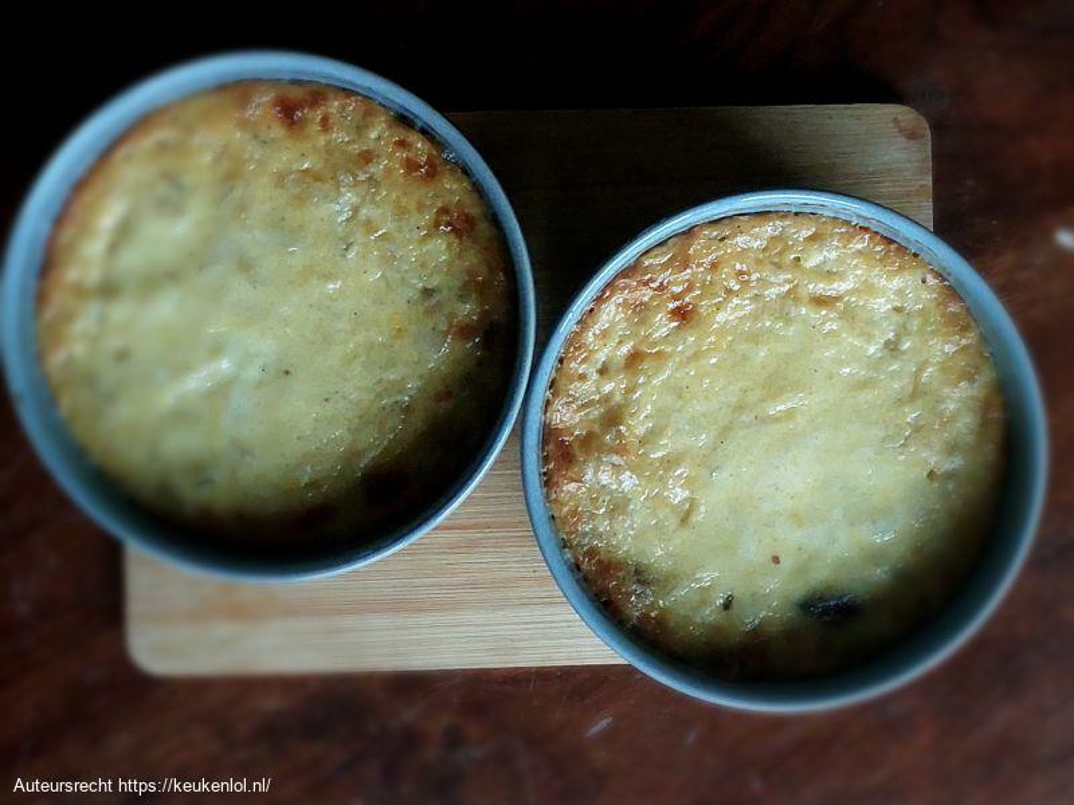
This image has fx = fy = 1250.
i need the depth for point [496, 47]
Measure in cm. 41.9 cm
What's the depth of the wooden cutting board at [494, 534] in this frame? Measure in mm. 409 mm
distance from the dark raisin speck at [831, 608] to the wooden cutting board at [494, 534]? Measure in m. 0.109 m
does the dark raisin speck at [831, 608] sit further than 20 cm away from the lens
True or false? True
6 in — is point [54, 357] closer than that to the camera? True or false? False
